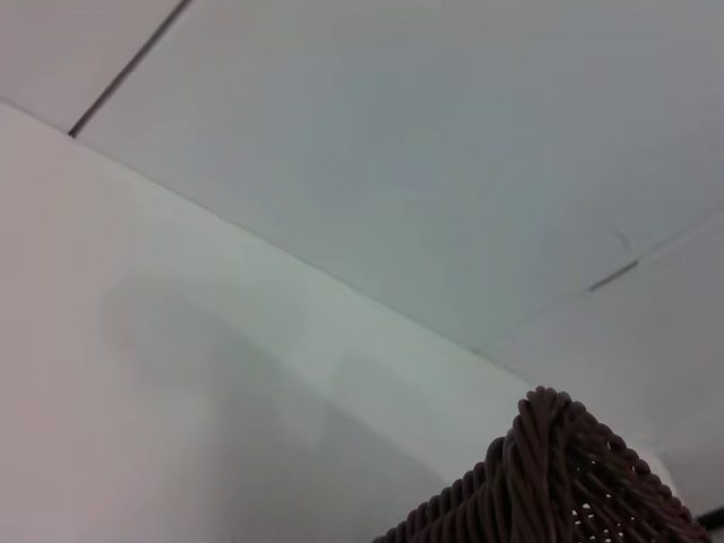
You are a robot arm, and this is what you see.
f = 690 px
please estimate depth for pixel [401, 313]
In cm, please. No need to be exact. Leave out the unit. 54
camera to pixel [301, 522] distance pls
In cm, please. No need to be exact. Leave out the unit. 34
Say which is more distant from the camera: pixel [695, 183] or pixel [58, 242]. pixel [695, 183]
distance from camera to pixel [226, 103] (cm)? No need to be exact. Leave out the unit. 37
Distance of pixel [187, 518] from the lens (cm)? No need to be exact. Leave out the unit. 29
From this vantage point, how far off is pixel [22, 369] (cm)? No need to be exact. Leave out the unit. 27
